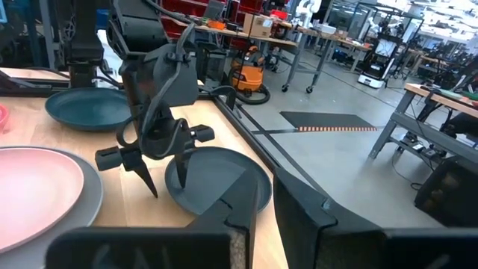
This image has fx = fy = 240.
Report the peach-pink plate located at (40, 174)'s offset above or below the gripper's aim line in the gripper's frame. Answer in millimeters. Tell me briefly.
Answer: Move the gripper 130 millimetres down.
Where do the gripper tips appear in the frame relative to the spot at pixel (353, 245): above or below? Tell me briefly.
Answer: In the frame, the gripper tips are above the spot at pixel (353, 245).
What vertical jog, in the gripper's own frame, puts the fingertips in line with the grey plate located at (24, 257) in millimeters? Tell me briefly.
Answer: Target offset 164 millimetres down.
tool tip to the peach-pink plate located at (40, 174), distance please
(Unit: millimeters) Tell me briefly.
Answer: Around 412 millimetres to the peach-pink plate located at (40, 174).
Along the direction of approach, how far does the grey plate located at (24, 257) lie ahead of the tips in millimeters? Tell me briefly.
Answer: That'd be 105 millimetres.
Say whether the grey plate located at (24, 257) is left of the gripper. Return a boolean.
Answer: true
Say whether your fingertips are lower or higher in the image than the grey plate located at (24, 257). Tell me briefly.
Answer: The fingertips are higher in the image.
